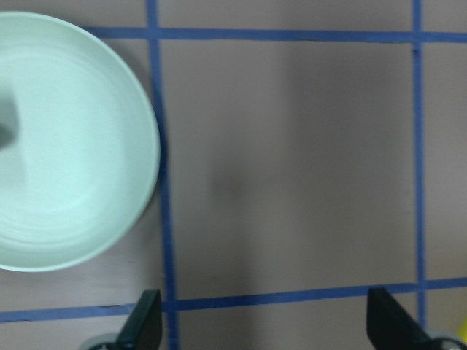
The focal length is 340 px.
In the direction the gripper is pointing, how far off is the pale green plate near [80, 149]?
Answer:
5.5 inches
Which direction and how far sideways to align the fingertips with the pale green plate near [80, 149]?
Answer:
left: 5.8 inches
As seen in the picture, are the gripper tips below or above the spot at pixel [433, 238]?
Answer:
below
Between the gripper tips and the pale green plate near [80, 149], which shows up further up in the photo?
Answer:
the pale green plate near [80, 149]
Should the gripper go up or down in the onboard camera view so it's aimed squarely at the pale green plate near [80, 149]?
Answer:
up
